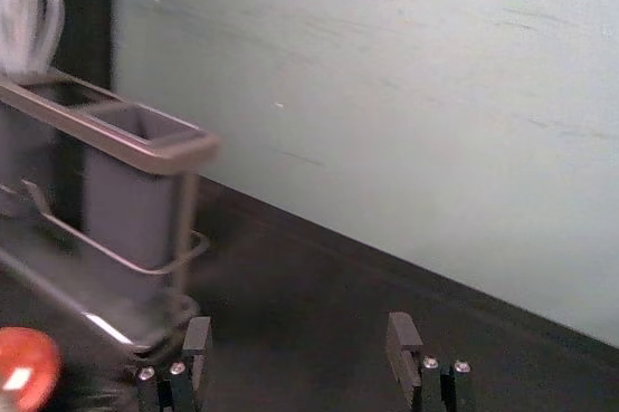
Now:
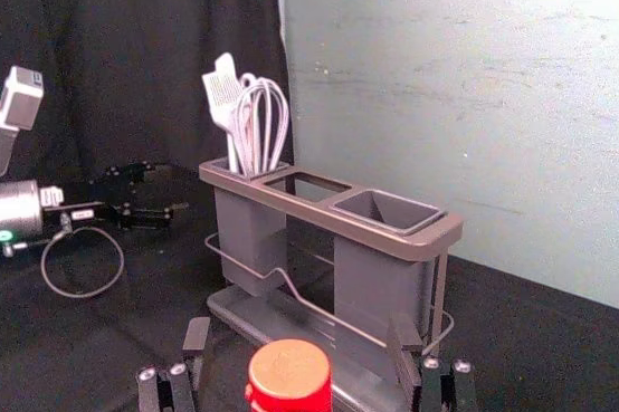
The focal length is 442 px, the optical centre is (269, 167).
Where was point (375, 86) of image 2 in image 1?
[204, 23]
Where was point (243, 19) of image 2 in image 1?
out of view
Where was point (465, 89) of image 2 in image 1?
[285, 40]
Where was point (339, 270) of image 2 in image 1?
[91, 186]
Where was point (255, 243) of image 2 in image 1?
[8, 156]
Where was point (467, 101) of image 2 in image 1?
[286, 52]
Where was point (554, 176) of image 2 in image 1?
[348, 133]
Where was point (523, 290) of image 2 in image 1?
[297, 227]
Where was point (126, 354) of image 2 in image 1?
out of view
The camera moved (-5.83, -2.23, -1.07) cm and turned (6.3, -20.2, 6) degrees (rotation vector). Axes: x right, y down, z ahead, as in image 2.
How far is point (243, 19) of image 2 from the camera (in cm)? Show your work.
Same point in image 1: out of view, so can't triangulate
Depth by eye ≈ 96.8 cm
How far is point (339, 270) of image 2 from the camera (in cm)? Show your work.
Same point in image 1: (91, 186)
Lens distortion: small
Corrected for the turn = (91, 186) rotated by (-6.3, 20.2, -6) degrees = (260, 242)
Disparity in x = 260 - 339 = -79 px
Pixels from centre = 260 - 269 = -9 px
Depth = (focal length × move right - pixels from centre × move ahead) / disparity = (442 × (-5.83) - (-9) × (-1.07)) / (-79) = (-2576.86 - 9.63) / (-79) = -2586.49 / (-79) = 32.7 cm
